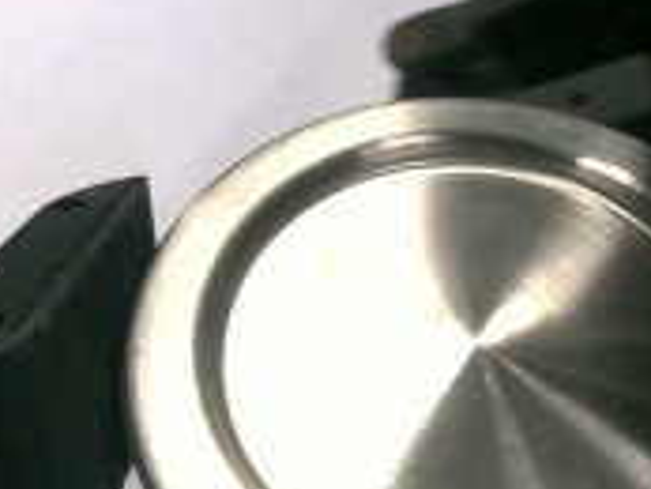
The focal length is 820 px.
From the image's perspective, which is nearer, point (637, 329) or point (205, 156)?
point (637, 329)

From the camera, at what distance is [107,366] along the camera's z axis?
8.9 centimetres

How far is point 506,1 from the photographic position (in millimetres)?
136

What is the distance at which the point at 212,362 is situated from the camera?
3.20 inches

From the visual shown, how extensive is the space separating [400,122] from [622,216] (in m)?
0.028

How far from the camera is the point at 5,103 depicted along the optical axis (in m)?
0.322

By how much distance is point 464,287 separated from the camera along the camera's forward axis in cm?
8.5

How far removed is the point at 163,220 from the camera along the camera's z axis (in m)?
0.283

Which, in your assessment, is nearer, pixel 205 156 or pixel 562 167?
pixel 562 167

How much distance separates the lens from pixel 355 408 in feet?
0.255

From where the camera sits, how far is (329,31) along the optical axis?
346 millimetres

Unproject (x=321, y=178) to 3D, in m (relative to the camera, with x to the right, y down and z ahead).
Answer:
(0.000, -0.007, 0.093)

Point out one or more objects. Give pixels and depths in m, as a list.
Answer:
- lid (479, 404): 0.077 m

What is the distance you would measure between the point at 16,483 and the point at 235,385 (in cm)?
2.1

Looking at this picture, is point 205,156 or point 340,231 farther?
point 205,156

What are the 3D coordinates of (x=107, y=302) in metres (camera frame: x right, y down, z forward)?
(-0.023, 0.006, 0.089)

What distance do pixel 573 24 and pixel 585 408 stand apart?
80mm

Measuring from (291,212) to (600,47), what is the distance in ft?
0.241
